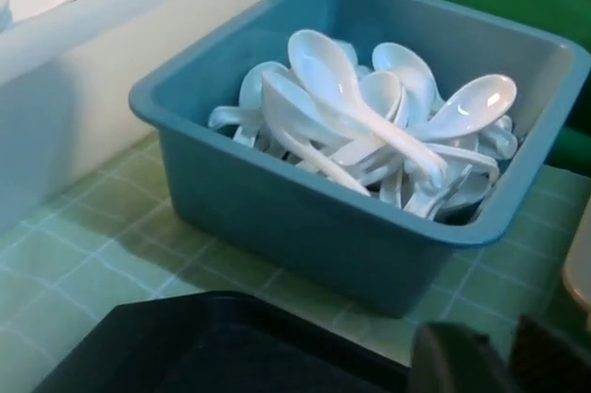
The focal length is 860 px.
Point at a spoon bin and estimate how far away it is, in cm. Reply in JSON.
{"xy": [373, 250], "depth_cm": 44.6}
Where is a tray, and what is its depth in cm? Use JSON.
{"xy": [208, 392], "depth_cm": 40.8}
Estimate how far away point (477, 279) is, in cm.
50.3
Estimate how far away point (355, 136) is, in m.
0.50
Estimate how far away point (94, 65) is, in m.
0.50
